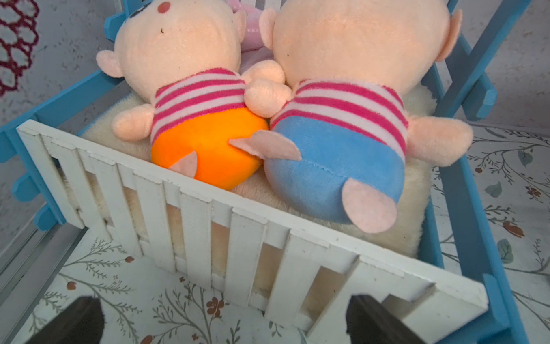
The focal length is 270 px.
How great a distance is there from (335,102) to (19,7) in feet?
0.95

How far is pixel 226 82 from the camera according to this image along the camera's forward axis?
19.5 centimetres

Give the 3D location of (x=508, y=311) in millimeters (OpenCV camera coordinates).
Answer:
(91, 52, 129)

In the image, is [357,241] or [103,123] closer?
[357,241]

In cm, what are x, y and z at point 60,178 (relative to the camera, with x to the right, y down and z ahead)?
(-16.0, 0.5, 18.1)

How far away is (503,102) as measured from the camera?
453mm

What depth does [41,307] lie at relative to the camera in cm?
17.6

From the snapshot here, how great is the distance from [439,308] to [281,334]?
0.338ft

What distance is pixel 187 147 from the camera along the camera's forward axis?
0.564ft

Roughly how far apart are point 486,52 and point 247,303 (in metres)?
0.22

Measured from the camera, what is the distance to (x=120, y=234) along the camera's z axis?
19.7cm

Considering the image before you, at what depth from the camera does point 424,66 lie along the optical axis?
18.8 centimetres

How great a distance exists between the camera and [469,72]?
0.20m

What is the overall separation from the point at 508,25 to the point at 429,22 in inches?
1.60

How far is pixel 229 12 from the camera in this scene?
0.22 metres

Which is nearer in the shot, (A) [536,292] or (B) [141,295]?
(B) [141,295]

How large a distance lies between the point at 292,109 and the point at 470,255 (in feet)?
0.39

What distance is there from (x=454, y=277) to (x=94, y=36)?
402 millimetres

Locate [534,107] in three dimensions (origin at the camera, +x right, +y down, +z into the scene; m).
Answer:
(0.365, -0.089, 0.451)

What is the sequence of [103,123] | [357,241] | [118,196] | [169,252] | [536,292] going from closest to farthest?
1. [357,241]
2. [118,196]
3. [169,252]
4. [103,123]
5. [536,292]

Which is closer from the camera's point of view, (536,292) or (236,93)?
(236,93)

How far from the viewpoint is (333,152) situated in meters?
0.16

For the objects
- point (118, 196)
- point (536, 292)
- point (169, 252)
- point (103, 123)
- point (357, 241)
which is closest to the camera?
point (357, 241)
